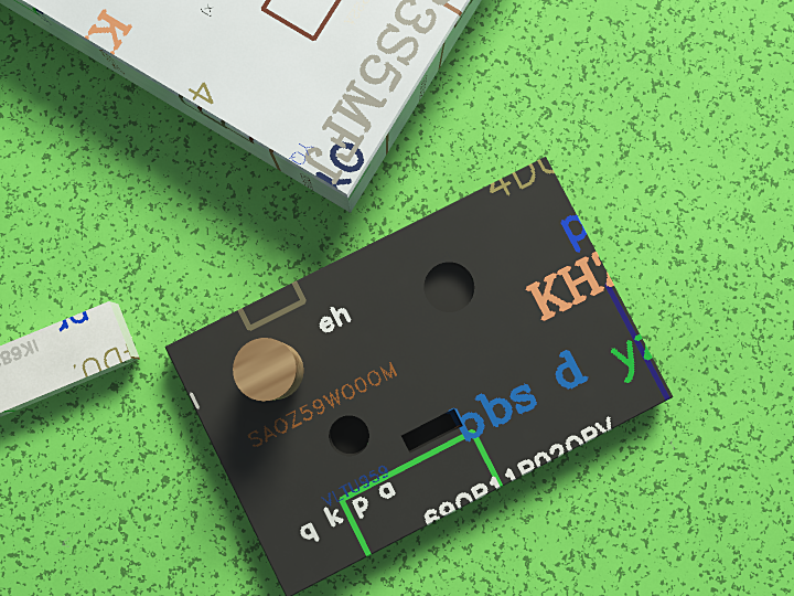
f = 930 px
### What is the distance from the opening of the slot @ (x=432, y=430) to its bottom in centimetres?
1

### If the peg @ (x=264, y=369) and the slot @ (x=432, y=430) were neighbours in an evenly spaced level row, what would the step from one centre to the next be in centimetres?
6

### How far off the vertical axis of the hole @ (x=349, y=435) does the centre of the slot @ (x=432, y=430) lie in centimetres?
3

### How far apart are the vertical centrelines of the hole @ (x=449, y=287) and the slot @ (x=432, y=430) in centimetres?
5

